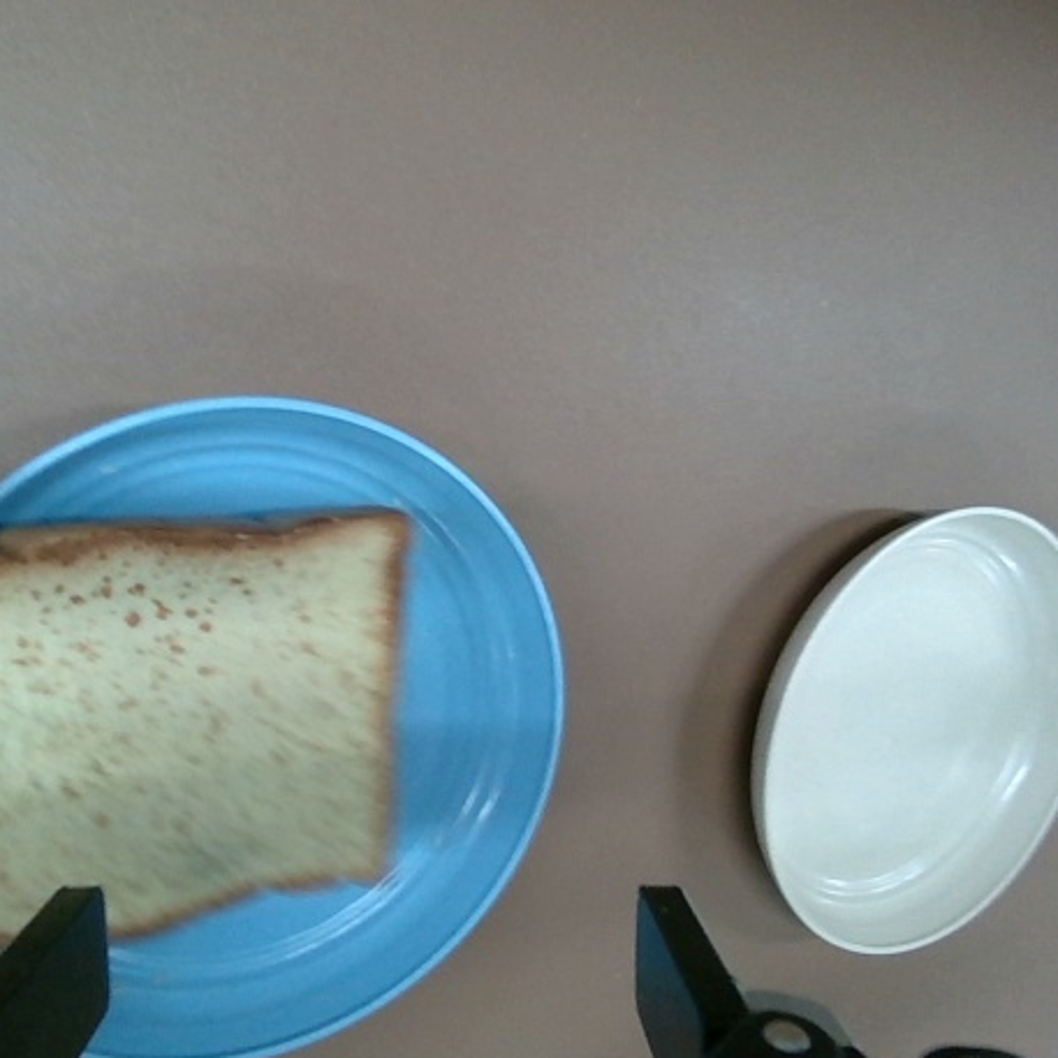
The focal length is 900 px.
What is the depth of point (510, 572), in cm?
28.8
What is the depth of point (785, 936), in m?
0.401
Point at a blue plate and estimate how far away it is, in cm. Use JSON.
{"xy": [262, 978], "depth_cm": 28.1}
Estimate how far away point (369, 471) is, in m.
0.268
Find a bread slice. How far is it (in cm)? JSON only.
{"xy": [142, 711], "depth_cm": 22.1}
